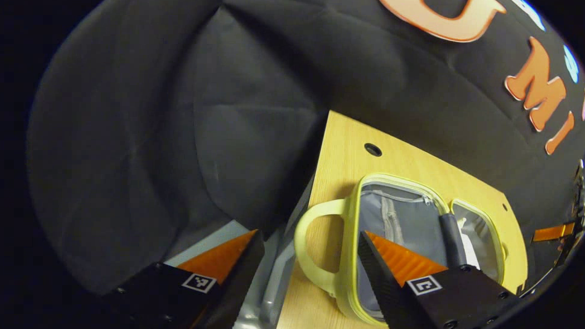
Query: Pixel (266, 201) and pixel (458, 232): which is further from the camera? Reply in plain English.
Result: Pixel (266, 201), by depth.
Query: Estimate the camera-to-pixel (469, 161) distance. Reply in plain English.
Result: It's roughly 54.3cm from the lens.
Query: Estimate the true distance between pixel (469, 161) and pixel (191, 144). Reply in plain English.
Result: I get 106.3cm.
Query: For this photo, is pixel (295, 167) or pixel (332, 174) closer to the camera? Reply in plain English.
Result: That would be pixel (332, 174).
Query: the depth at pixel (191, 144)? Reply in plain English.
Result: 58.3cm from the camera.
